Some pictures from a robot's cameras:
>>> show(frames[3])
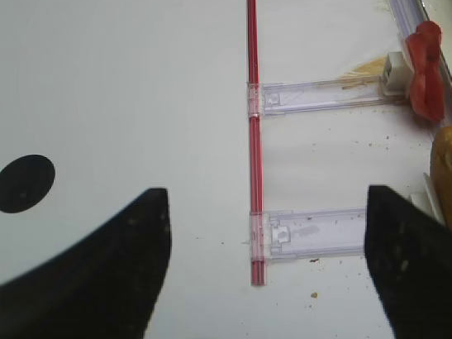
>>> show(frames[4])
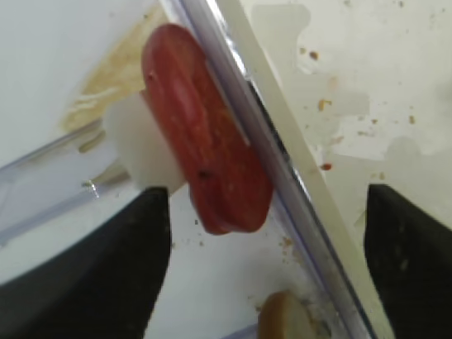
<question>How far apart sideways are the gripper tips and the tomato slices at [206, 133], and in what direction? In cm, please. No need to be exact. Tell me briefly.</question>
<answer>From here, 2 cm to the left.</answer>
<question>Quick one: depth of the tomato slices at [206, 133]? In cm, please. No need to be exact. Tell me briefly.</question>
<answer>That's 15 cm.</answer>
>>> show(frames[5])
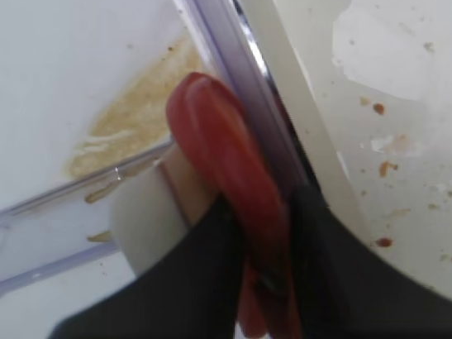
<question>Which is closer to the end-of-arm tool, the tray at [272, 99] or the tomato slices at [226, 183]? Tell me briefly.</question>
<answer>That's the tomato slices.</answer>
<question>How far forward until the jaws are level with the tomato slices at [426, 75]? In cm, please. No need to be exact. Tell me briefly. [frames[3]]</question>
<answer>Something like 23 cm.</answer>
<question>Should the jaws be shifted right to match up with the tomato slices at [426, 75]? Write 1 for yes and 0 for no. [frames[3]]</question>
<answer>1</answer>
